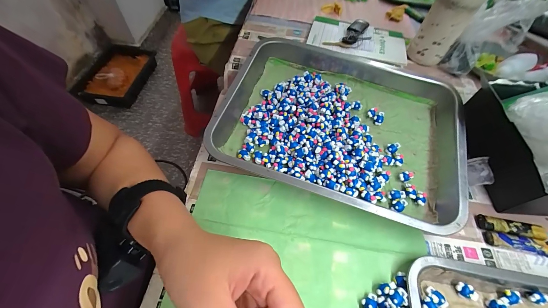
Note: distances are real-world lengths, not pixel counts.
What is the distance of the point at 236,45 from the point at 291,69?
0.14 m

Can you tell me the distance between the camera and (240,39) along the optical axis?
518 mm

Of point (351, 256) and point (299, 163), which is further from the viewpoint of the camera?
point (299, 163)

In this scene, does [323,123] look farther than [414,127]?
No

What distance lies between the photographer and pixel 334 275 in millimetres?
273

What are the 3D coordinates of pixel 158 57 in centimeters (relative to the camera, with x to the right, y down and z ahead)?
(-99.7, -83.9, 202.1)

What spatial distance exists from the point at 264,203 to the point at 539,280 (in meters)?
0.33

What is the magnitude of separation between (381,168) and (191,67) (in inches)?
43.29

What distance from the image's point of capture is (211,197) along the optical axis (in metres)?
0.32

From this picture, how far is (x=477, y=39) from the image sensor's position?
1.356 feet

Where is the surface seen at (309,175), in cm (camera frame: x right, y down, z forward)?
(4.7, 2.9, 31.2)

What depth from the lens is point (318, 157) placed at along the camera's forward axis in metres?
0.34

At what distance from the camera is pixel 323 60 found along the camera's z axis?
450 millimetres

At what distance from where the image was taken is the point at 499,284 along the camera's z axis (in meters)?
0.27

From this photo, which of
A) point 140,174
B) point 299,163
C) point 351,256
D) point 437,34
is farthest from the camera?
point 437,34

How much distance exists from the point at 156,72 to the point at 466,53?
1.88m

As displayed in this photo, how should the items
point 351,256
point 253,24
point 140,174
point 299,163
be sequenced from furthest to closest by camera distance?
point 253,24, point 299,163, point 351,256, point 140,174

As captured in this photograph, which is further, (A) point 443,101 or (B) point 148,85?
(B) point 148,85

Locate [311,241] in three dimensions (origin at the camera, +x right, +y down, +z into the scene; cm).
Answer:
(4.7, 10.9, 29.1)

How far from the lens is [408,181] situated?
34.1 cm

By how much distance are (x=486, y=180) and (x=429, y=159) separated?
7.5 centimetres

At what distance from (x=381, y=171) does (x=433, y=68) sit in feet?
0.94

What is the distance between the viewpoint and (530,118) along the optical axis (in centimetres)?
28.5
